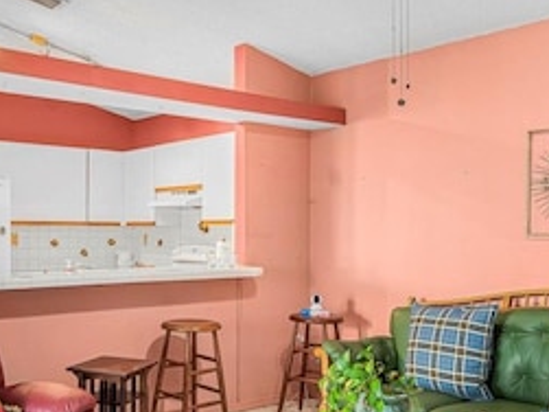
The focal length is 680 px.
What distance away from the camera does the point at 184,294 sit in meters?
4.65

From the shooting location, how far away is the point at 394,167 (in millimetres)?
4873

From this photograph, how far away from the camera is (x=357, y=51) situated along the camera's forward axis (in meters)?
4.87

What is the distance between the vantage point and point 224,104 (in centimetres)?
450

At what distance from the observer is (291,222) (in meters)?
5.31

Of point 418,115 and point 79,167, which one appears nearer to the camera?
point 418,115

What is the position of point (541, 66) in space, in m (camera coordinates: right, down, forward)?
(1.57, -0.82, 4.16)

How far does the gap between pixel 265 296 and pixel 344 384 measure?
7.05ft

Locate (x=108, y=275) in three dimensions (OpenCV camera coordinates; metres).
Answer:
(-1.04, 0.43, 4.14)

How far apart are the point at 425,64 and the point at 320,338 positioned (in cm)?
215

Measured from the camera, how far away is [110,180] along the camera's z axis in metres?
6.95

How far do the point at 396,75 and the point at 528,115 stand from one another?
3.30ft

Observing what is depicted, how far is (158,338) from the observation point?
4.52 m

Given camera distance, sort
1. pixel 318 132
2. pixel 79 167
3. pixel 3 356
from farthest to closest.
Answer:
1. pixel 79 167
2. pixel 318 132
3. pixel 3 356

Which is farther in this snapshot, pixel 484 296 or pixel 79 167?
pixel 79 167

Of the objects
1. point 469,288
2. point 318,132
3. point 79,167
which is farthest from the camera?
point 79,167

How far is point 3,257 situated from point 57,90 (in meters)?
2.55

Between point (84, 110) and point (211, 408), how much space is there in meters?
3.65

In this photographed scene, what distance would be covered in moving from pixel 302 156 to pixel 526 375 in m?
2.37

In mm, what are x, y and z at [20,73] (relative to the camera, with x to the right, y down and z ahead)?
(-1341, -696, 3483)

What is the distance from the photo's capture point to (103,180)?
22.6 feet

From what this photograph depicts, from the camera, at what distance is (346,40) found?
4705 millimetres

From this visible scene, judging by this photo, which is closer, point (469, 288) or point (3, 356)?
point (3, 356)
